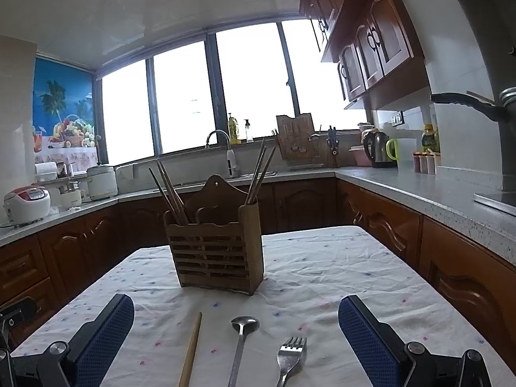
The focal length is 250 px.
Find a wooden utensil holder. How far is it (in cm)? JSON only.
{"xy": [212, 256], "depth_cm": 35.5}
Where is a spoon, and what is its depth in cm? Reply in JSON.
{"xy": [244, 324], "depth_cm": 26.6}
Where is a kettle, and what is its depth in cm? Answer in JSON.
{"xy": [374, 142], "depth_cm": 117.5}
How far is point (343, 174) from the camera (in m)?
0.98
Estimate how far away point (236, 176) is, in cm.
167.8
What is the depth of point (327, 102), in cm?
165.2
